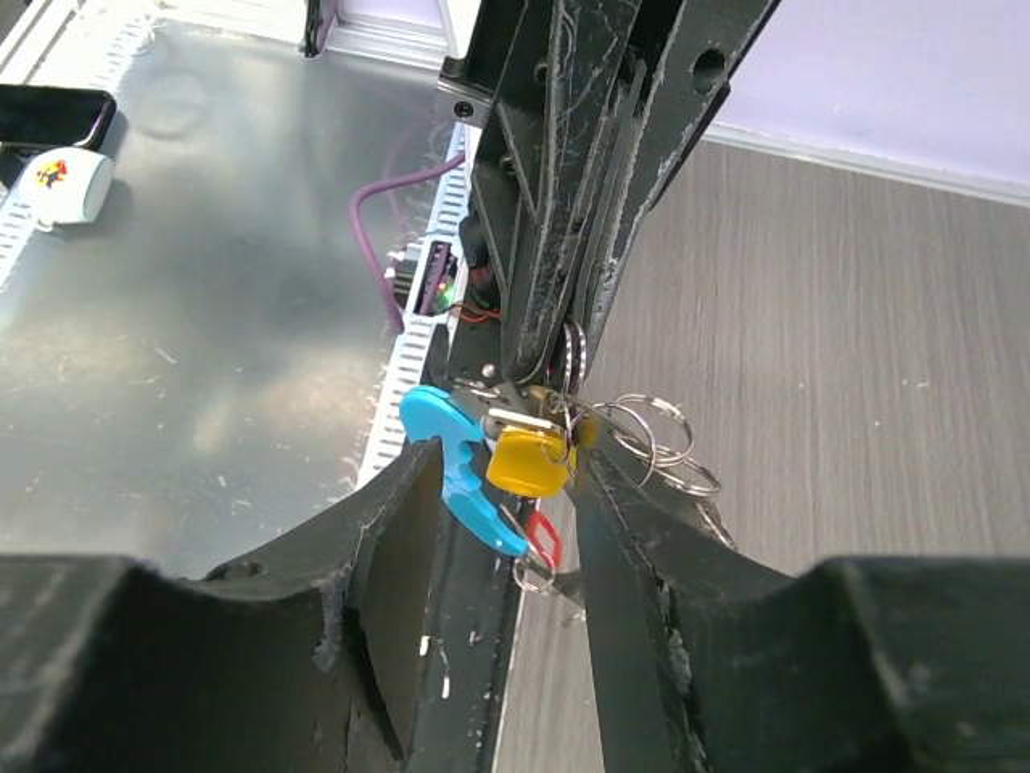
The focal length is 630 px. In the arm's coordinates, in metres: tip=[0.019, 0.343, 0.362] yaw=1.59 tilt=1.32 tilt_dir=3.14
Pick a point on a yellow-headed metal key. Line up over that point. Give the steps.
Yellow-headed metal key: pixel (531, 466)
Going straight down, the gripper lands at: (502, 472)
Gap right in the picture ≈ 0.008 m
Gap up in the picture ≈ 0.002 m
Picture right, in the arm's axes = (cos(yaw), sin(yaw)) = (cos(1.59), sin(1.59)) = (-0.019, 1.000)
Picture up, in the arm's axes = (-sin(yaw), cos(yaw)) = (-1.000, -0.019)
Move = gap right * picture right + gap up * picture up = 0.008 * (-0.019, 1.000) + 0.002 * (-1.000, -0.019) = (-0.002, 0.008) m
Target = tip + move = (0.019, 0.343) + (-0.002, 0.008) = (0.017, 0.351) m
Length of the move = sqrt((-0.002)^2 + 0.008^2) = 0.008 m
Lined up before moving (within 0.02 m)? 0.008 < 0.02, so yes
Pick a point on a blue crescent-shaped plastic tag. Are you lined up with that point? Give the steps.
Blue crescent-shaped plastic tag: pixel (430, 414)
Going straight down, the gripper lands at: (502, 472)
Gap right in the picture ≈ -0.020 m
Gap up in the picture ≈ 0.028 m
Picture right, in the arm's axes = (cos(yaw), sin(yaw)) = (cos(1.59), sin(1.59)) = (-0.019, 1.000)
Picture up, in the arm's axes = (-sin(yaw), cos(yaw)) = (-1.000, -0.019)
Move = gap right * picture right + gap up * picture up = -0.020 * (-0.019, 1.000) + 0.028 * (-1.000, -0.019) = (-0.028, -0.021) m
Target = tip + move = (0.019, 0.343) + (-0.028, -0.021) = (-0.009, 0.322) m
Length of the move = sqrt((-0.028)^2 + (-0.021)^2) = 0.035 m
Lined up (within 0.02 m)? 0.035 >= 0.02, so no
